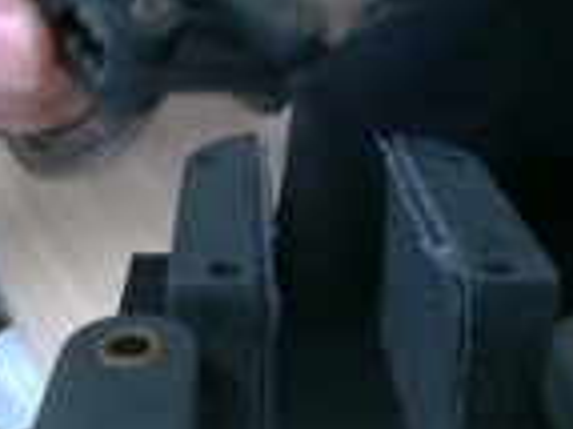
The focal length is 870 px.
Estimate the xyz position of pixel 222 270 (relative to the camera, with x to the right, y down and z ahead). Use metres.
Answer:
(-0.006, 0.005, 0.075)

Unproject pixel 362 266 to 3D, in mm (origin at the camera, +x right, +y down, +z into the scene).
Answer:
(9, 6, 101)

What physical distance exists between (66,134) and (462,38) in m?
0.159

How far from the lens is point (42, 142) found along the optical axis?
24.4 centimetres

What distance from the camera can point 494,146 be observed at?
10.2 centimetres

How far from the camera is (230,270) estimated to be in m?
0.075

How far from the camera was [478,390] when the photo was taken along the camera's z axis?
7.3 cm

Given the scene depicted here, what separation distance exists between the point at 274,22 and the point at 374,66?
2.7 cm

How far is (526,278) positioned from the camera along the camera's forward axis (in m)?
0.070

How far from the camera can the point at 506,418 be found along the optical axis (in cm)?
7.3

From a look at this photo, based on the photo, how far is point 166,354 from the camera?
6.5cm

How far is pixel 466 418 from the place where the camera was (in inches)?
2.90

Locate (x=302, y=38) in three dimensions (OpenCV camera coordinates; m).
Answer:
(0.002, -0.027, 0.130)

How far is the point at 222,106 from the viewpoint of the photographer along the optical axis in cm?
21.5
